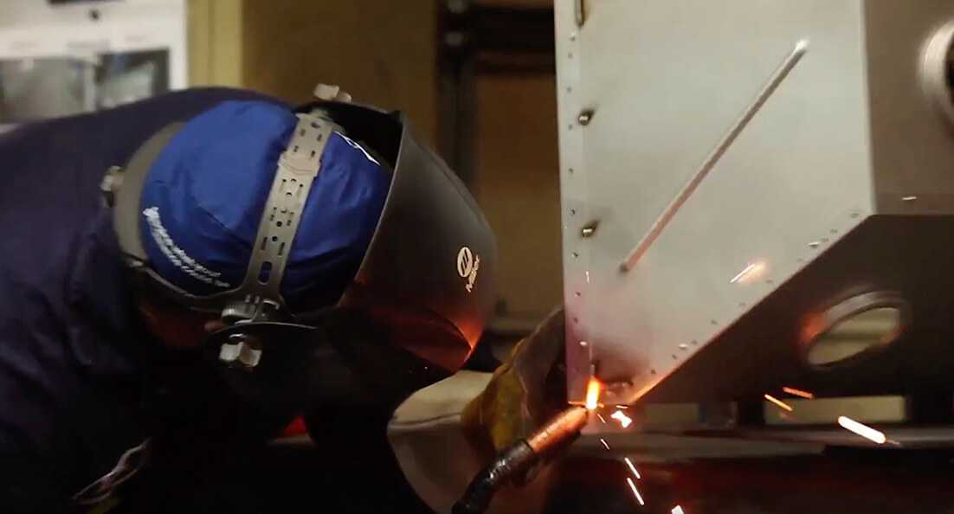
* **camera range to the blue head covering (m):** 1.25
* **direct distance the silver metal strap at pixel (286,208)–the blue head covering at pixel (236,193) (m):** 0.04
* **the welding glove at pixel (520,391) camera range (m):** 1.50
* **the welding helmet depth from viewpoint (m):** 1.28
